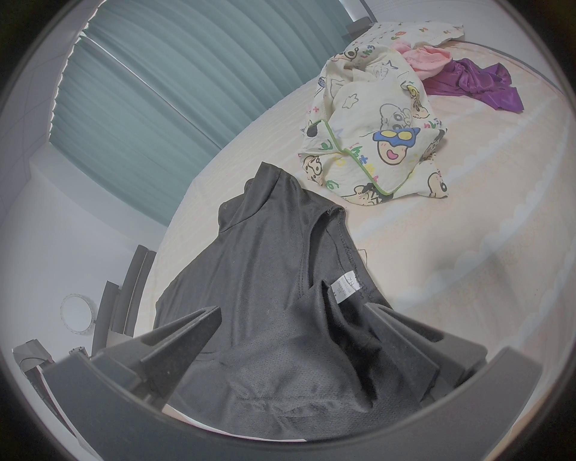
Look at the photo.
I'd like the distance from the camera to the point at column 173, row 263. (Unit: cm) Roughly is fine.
roughly 47 cm
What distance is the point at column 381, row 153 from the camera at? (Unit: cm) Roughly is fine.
roughly 12 cm
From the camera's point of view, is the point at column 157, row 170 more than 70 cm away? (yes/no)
yes
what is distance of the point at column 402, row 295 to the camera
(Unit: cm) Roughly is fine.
roughly 10 cm
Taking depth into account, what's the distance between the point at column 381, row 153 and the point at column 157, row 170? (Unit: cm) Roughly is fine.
roughly 221 cm
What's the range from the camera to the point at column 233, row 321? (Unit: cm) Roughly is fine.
roughly 18 cm
